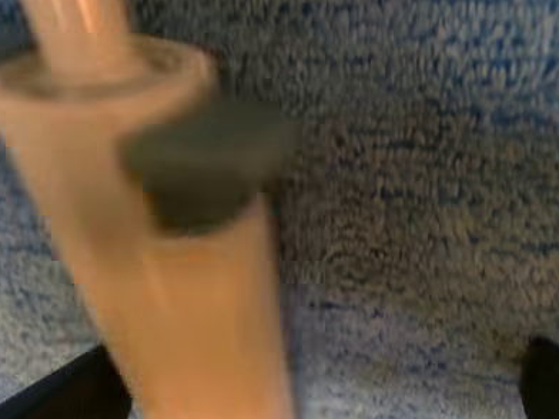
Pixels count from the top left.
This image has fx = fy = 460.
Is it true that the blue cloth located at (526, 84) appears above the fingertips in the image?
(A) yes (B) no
(A)

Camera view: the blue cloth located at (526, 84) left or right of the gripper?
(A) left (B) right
(B)

